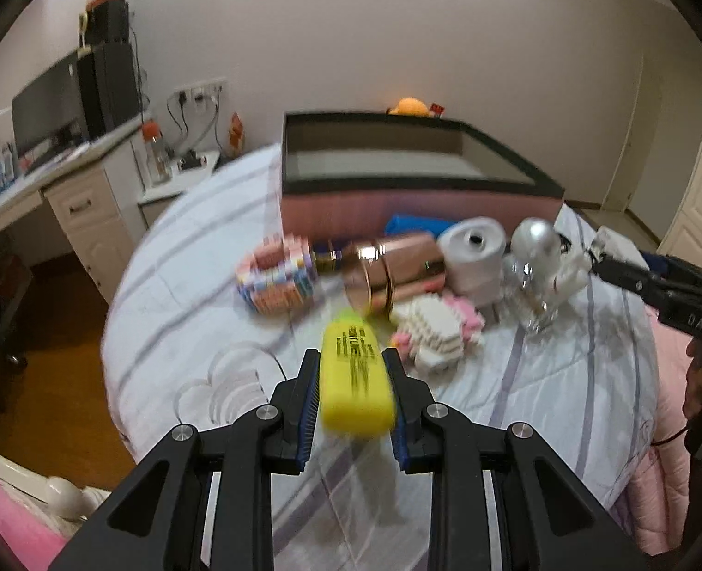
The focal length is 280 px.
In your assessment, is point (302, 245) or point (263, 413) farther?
point (302, 245)

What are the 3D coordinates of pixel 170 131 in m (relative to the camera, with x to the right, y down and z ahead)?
(-0.800, -0.684, 0.942)

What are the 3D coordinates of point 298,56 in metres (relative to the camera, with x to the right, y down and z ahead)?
(-0.219, -0.962, 0.895)

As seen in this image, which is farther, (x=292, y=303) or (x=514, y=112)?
(x=514, y=112)

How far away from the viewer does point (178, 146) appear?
3.298 feet

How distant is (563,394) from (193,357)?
0.219 m

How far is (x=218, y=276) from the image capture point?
18.3 centimetres

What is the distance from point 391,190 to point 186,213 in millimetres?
198

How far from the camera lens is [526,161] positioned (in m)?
0.265

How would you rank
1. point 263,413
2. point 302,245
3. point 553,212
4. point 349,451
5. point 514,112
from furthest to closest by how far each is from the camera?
point 514,112, point 553,212, point 302,245, point 349,451, point 263,413

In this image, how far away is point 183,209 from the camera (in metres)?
0.246

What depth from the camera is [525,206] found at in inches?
8.09

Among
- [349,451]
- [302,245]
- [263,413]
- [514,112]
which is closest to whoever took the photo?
[263,413]

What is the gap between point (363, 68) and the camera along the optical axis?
100.0 cm

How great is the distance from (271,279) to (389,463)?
11.4 cm

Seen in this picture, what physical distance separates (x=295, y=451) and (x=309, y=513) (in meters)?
0.059

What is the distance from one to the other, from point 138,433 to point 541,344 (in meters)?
0.246

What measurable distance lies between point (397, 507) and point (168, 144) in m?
1.427

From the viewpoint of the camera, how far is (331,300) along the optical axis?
0.176 meters

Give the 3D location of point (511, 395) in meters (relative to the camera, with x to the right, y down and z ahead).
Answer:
(0.090, 0.061, 0.132)

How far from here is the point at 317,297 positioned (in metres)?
0.177

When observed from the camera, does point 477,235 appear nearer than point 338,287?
Yes

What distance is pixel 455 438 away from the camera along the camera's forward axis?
2.48 inches
